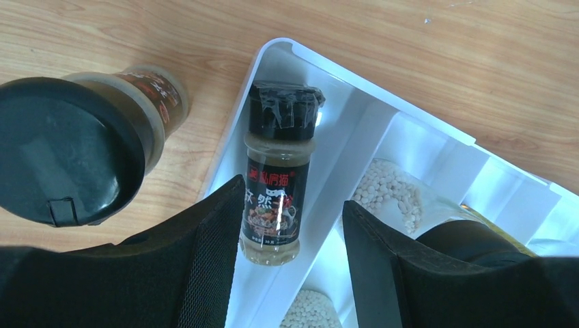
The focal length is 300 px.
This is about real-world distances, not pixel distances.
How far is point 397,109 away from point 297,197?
7.3 centimetres

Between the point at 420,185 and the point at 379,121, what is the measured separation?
2.15 inches

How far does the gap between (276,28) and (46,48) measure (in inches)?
4.79

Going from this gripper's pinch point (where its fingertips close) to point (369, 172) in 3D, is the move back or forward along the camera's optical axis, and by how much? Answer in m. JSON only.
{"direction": "forward", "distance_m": 0.039}

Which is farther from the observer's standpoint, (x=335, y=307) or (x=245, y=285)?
(x=335, y=307)

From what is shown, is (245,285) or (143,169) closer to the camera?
(143,169)

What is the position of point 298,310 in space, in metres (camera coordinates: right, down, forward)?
(0.003, 0.107, 0.219)

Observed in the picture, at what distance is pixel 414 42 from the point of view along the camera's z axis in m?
0.188

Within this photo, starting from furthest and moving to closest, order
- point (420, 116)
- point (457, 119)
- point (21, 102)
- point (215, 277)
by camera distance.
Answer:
point (457, 119) > point (420, 116) > point (215, 277) > point (21, 102)

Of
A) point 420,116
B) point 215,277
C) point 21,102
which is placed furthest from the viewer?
point 420,116

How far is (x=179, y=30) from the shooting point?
161 millimetres

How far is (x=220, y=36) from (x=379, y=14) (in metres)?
0.096

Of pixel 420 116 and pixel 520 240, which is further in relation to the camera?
pixel 520 240

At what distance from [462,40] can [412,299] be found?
0.629 feet

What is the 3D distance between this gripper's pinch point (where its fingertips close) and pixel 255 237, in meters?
0.040

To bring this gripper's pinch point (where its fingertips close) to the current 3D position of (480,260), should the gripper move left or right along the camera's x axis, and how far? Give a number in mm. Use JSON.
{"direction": "right", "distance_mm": 69}

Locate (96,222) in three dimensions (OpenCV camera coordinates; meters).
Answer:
(-0.058, 0.016, 0.085)

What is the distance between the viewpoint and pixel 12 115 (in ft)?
0.225

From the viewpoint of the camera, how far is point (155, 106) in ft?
0.368

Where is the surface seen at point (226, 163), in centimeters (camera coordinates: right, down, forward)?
(-4.4, -0.2, 19.0)

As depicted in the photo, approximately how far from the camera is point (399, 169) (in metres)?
0.203

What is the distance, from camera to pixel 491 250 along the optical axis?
0.111 metres

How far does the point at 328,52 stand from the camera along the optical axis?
180 millimetres

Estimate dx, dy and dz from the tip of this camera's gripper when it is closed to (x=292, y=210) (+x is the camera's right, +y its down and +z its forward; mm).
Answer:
(-1, 6, 20)

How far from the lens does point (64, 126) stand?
72mm

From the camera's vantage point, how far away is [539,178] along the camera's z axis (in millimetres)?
196

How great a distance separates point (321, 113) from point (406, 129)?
0.063 metres
